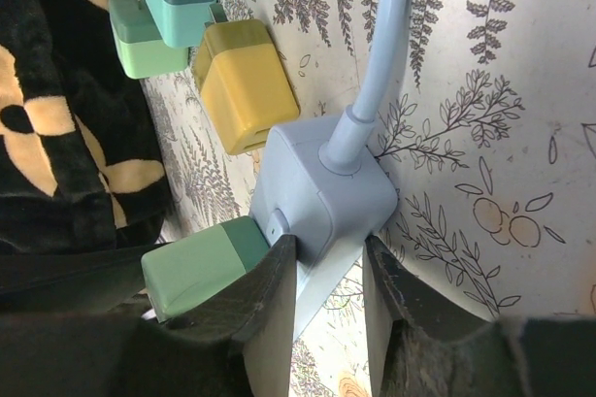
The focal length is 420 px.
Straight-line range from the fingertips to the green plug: 5.1 cm.
